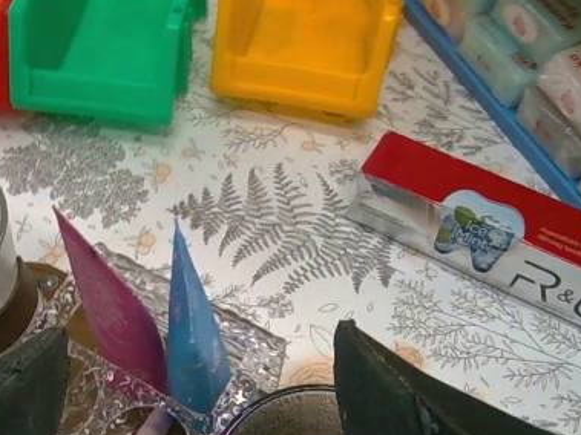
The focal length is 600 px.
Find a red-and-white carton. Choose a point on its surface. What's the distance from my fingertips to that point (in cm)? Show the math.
Where the fingertips would meet: at (200, 341), depth ~ 14.9 cm
Red-and-white carton: at (554, 256), depth ~ 33.9 cm
Ahead = object depth - fingertip depth = 33.9 - 14.9 = 19.0 cm
Right of the fingertips ~ 19.9 cm
Down from the fingertips ~ -2.3 cm
Straight-line distance = sqrt(ahead**2 + right**2 + down**2) = sqrt(19.0**2 + 19.9**2 + (-2.3)**2) = 27.6 cm
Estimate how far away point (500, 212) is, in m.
0.35
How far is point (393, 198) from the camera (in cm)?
37.3
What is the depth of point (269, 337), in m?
0.26
